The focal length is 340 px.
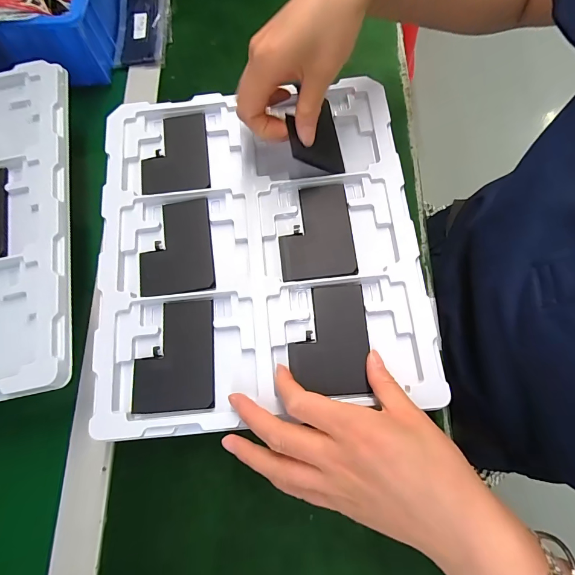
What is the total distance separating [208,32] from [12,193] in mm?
306

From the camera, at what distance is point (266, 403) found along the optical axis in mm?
268

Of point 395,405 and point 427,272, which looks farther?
point 427,272

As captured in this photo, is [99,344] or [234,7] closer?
[99,344]

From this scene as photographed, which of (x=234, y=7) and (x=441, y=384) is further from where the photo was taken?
(x=234, y=7)

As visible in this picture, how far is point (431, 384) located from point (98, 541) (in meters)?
0.302

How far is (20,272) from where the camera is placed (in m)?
0.281

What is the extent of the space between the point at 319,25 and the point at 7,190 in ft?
0.974

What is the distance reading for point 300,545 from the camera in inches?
10.70

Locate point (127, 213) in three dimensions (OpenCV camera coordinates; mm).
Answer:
(-150, -69, 321)

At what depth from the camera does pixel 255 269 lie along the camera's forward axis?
0.985 ft

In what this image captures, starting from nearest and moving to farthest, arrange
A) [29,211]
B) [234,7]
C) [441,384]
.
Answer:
[441,384], [29,211], [234,7]

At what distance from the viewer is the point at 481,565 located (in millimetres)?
190

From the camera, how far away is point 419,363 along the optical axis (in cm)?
27.3

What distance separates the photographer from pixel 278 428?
9.30 inches

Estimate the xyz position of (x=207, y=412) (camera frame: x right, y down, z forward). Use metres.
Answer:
(-0.063, 0.099, 0.271)

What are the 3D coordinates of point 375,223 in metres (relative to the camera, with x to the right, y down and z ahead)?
(0.081, -0.059, 0.316)

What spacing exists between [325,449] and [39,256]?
26.9 centimetres

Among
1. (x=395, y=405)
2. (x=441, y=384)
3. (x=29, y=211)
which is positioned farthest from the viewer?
(x=29, y=211)

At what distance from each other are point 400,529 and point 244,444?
0.114 m

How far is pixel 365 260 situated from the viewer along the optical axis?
305mm

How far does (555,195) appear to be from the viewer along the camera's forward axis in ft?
0.679

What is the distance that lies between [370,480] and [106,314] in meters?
0.241
